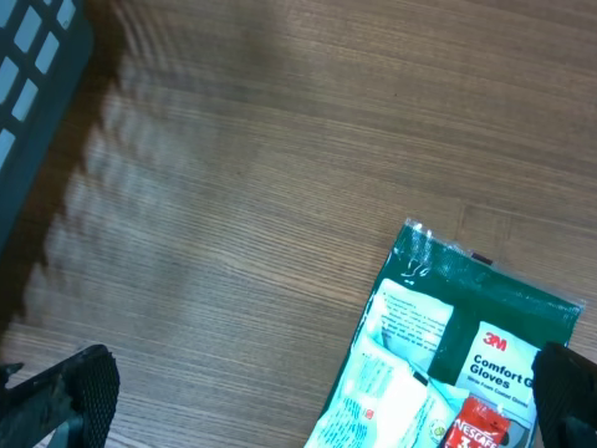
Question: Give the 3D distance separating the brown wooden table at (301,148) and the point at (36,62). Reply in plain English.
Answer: Roughly 7.3 inches.

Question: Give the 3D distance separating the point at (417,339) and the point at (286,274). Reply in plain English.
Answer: Roughly 4.0 inches.

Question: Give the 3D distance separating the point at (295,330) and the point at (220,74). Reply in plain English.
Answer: Roughly 8.5 inches.

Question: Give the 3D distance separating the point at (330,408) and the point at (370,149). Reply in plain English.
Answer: Roughly 7.5 inches.

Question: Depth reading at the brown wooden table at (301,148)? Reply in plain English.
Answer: Around 12.6 inches.

